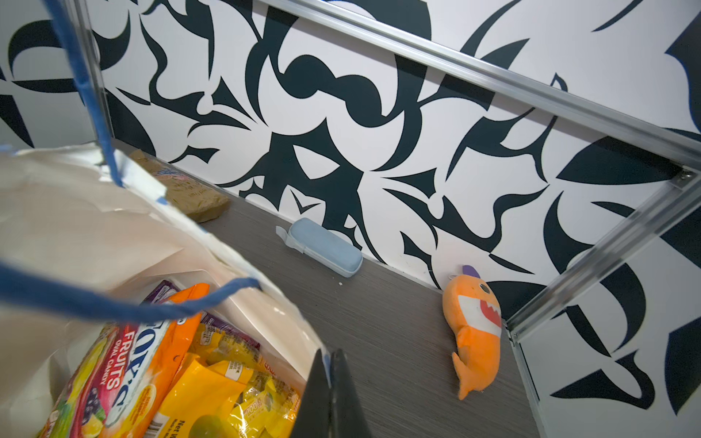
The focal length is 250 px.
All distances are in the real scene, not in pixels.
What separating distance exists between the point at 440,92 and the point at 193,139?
600 mm

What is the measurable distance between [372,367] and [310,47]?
54.7 cm

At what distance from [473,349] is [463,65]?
0.445 metres

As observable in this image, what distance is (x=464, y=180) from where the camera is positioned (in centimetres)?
49.9

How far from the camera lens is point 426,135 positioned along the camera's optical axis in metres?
0.480

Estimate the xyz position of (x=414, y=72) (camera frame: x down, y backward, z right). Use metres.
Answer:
(-0.248, -0.438, 0.137)

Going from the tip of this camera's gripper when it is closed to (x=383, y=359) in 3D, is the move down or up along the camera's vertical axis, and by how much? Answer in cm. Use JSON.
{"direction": "down", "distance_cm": 17.1}

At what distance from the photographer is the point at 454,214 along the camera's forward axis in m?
0.538

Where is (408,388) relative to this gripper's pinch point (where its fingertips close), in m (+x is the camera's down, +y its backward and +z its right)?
(0.201, -0.299, 0.113)

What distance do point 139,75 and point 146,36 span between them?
0.314 feet

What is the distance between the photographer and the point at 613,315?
439 mm

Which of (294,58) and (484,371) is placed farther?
(294,58)

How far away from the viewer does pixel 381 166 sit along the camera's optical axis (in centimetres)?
53.4

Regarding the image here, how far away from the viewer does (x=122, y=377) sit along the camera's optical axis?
0.181 m

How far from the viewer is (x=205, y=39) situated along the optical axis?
1.686 ft

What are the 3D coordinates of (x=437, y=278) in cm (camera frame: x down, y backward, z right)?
(13.5, -62.1, 25.5)

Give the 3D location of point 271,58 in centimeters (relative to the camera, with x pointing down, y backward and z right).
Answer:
(-30.6, -49.5, -13.3)

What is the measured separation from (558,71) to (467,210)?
25.2 centimetres

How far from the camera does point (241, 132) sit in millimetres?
594

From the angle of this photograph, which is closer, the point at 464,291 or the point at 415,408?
the point at 415,408

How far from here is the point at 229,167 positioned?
653mm

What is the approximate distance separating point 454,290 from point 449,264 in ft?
0.382

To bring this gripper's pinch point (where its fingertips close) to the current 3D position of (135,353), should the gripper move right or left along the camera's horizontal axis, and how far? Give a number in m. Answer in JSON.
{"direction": "left", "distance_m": 0.154}

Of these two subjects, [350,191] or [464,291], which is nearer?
[464,291]

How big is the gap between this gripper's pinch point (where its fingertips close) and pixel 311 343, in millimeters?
24
